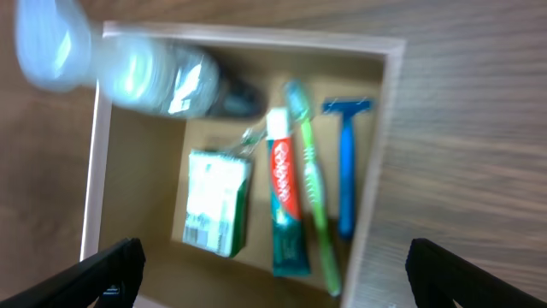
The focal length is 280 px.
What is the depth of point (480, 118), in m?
0.206
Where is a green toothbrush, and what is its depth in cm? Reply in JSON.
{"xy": [297, 98], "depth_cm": 23.6}
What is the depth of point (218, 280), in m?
0.243
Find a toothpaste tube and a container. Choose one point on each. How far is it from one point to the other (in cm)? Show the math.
Toothpaste tube: at (291, 265), depth ≈ 24.4 cm
Container: at (149, 137), depth ≈ 23.9 cm
Difference in the image plane ≈ 16.8 cm
Depth difference = 24.4 - 23.9 = 0.5 cm
Straight-line distance = √(difference in the image plane² + depth difference²) = √(16.8² + 0.5²) = 16.8 cm
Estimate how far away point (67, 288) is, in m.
0.063
